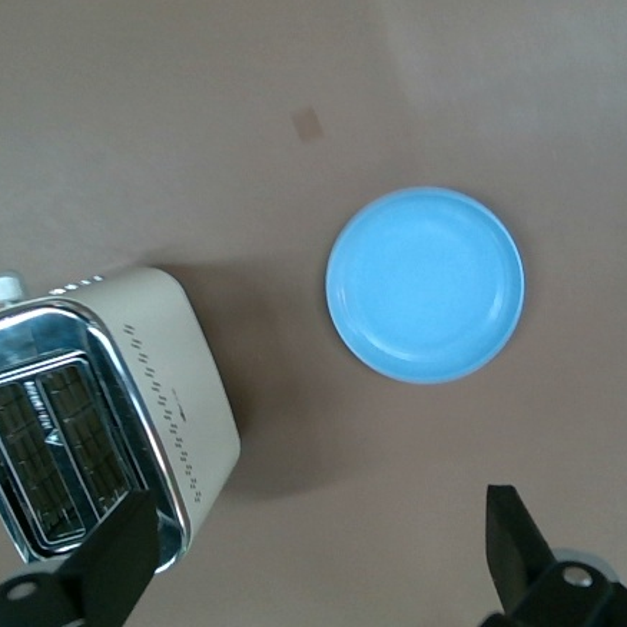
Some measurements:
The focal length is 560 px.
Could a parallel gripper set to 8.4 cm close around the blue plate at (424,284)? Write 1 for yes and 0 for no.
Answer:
0
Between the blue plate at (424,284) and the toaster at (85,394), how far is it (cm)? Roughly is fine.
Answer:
Approximately 33 cm
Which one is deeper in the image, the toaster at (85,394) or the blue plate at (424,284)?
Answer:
The blue plate
